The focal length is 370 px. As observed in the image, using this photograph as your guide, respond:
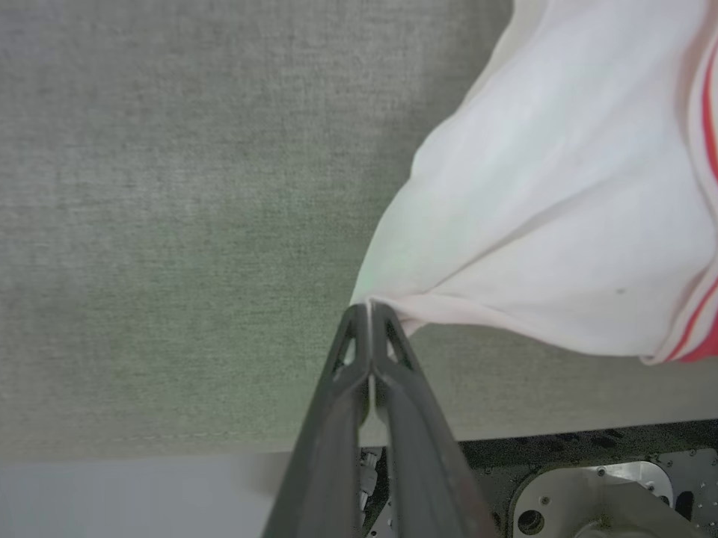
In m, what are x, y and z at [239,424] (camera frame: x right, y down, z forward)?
(-0.042, 0.055, 0.130)

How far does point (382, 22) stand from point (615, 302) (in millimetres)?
120

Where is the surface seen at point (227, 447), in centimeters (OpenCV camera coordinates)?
(-4.7, 6.4, 13.2)

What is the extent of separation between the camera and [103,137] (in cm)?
11.1

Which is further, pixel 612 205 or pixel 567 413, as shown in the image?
pixel 567 413

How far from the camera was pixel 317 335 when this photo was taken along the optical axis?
12.4 cm

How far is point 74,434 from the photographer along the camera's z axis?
130 mm

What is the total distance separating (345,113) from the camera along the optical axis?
10.8 centimetres

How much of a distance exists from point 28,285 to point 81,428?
5.4 cm

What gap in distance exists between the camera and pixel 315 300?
121 millimetres

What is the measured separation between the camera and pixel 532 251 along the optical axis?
115 millimetres

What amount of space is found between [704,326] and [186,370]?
0.619 ft

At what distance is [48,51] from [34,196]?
4.5cm

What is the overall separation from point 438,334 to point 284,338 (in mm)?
55

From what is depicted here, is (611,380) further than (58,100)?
Yes

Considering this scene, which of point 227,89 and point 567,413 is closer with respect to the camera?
point 227,89

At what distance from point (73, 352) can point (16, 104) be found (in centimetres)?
8.2

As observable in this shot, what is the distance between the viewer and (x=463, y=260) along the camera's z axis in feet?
0.379

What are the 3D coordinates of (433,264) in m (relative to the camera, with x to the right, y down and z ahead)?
(0.024, -0.001, 0.115)

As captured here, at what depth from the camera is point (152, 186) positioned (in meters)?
0.113

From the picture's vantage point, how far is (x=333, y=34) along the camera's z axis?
0.104 metres
